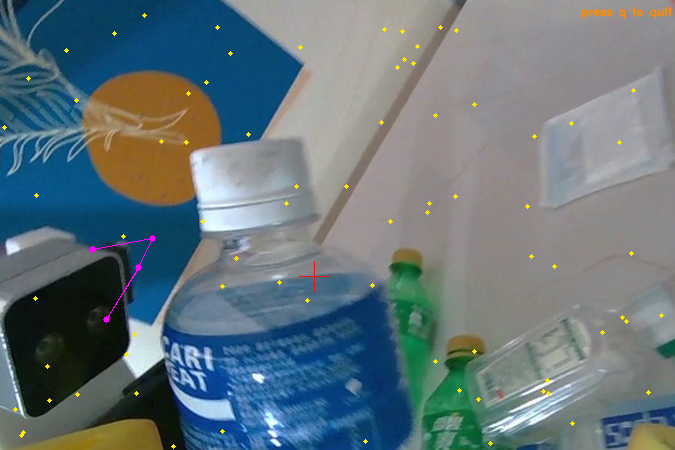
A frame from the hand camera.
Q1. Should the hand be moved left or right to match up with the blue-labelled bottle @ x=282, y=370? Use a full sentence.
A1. To reach the blue-labelled bottle @ x=282, y=370, the hand has to go left.

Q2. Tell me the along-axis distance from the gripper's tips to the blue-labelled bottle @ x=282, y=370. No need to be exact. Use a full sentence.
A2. In the gripper's forward direction, the gap from the tips to the blue-labelled bottle @ x=282, y=370 measures 24 millimeters.

